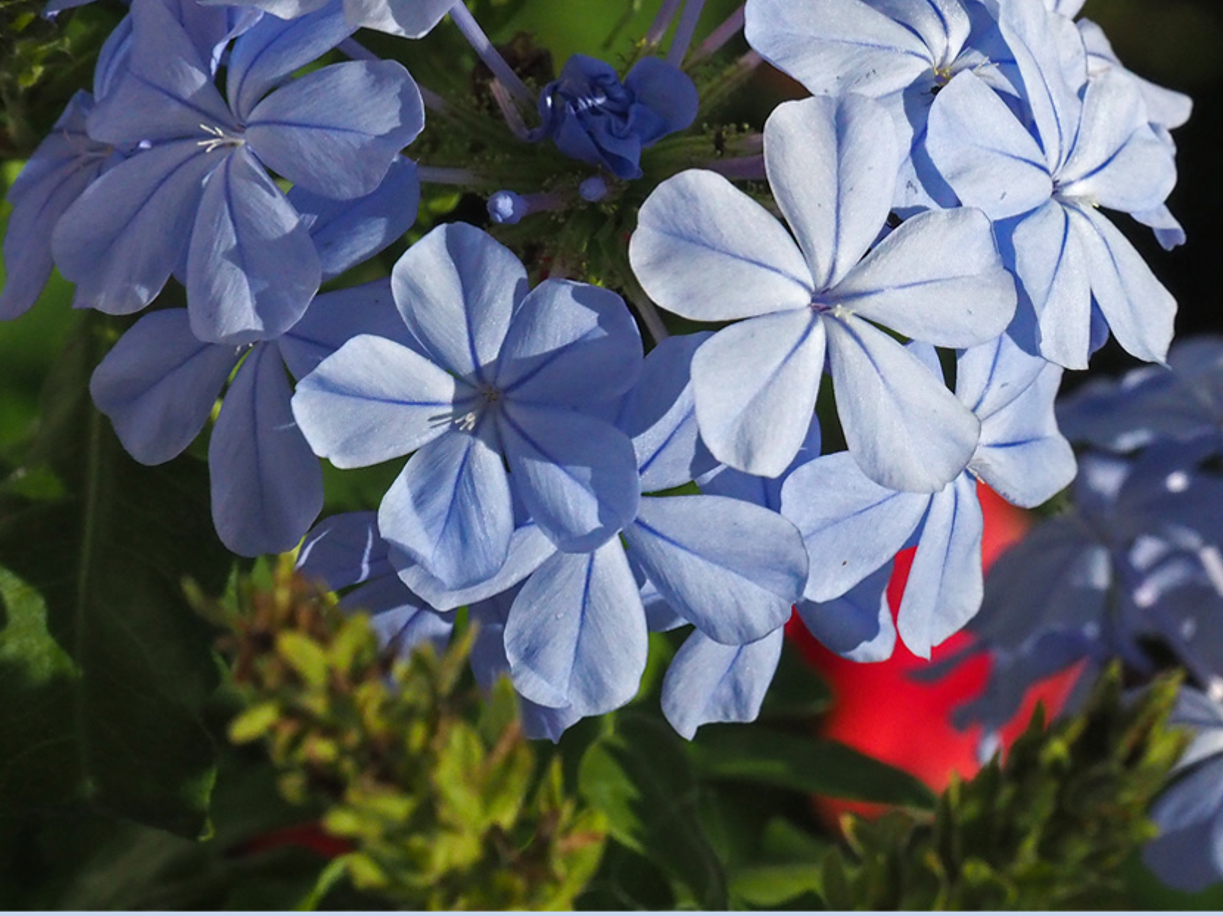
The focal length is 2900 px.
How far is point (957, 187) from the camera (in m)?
0.205
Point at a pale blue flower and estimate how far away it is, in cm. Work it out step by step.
Location: (827, 298)
Endpoints: (702, 170), (942, 482)
Apparent span = √((942 - 702)² + (482 - 170)²) = 394 px
Physical span ≈ 2.7 cm
Distance = focal length × physical span / apparent span = 2900 × 2.7 / 394 = 19.9 cm
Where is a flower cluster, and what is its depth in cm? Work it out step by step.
Location: (737, 249)
Endpoints: (16, 206), (1173, 223)
Apparent span = √((1173 - 16)² + (223 - 206)²) = 1157 px
Physical span ≈ 8.2 cm
Distance = focal length × physical span / apparent span = 2900 × 8.2 / 1157 = 20.6 cm
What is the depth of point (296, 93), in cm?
20.2
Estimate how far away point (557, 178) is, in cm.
21.5
